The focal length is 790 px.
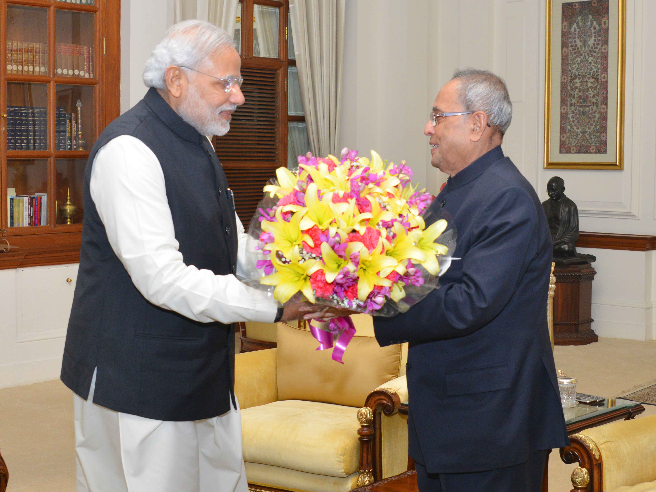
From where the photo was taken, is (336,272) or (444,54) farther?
(444,54)

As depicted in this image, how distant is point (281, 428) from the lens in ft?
10.4

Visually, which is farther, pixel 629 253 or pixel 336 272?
pixel 629 253

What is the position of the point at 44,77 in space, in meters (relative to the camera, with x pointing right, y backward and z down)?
(-2.07, -5.72, -1.23)

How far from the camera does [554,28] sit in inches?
313

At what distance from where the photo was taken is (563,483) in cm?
384

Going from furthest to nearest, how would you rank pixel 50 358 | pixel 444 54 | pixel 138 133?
1. pixel 444 54
2. pixel 50 358
3. pixel 138 133

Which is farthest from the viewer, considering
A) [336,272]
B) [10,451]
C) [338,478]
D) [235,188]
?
[235,188]

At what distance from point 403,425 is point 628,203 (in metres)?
5.32

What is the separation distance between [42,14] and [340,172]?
4.83 metres

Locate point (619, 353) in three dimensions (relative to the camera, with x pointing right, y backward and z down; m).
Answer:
(2.52, -6.85, 0.93)

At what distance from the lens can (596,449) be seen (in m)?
2.49

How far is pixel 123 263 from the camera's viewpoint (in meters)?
1.86

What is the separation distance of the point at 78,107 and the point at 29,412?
7.72 feet

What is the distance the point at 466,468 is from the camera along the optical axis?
6.40 feet

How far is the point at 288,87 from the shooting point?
748 centimetres

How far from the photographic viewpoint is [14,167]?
5.66 m

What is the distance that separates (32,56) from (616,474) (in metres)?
4.87

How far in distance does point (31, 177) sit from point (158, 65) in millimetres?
4115

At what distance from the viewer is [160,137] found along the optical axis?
6.49ft

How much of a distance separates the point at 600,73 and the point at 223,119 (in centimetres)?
649

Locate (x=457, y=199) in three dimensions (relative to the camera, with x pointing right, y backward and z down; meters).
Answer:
(0.35, -2.11, -0.13)
